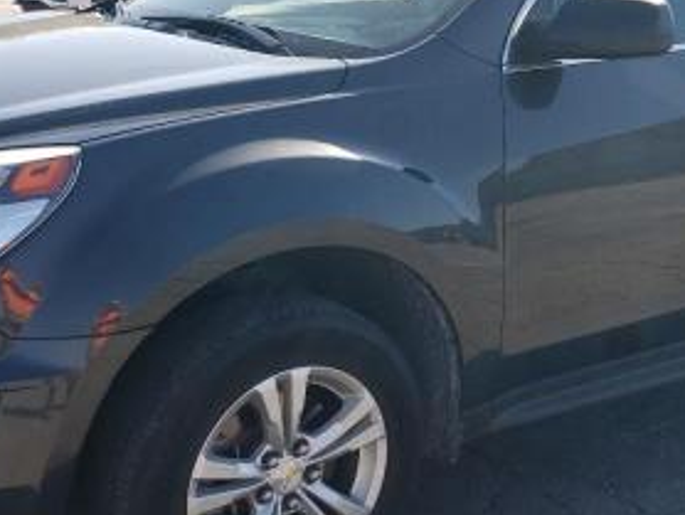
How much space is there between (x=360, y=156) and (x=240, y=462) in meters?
0.76

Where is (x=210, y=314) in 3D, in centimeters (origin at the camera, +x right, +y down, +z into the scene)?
(-29, 13, 297)

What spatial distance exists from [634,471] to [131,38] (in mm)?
2041

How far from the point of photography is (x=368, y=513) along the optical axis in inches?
129

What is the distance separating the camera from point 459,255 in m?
3.29

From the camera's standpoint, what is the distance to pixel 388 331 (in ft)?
11.1

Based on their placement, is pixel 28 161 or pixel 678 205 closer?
pixel 28 161

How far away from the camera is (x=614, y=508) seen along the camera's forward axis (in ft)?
12.9

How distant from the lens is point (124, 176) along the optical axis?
283 cm

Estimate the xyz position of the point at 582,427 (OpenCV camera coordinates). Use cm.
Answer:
(83, 58, 452)

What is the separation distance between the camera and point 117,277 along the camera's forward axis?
2.78m

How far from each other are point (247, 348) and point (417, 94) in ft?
2.59

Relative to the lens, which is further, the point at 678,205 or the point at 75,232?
the point at 678,205

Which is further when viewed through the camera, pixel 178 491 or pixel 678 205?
pixel 678 205

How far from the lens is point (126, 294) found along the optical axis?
279cm

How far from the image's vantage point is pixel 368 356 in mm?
3153

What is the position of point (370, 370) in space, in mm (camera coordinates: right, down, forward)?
(68, 271, 3172)

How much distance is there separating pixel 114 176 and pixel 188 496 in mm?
721

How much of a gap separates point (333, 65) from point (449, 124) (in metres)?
0.32

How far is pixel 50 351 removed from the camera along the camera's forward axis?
2731 millimetres

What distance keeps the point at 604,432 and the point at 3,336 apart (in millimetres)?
2411
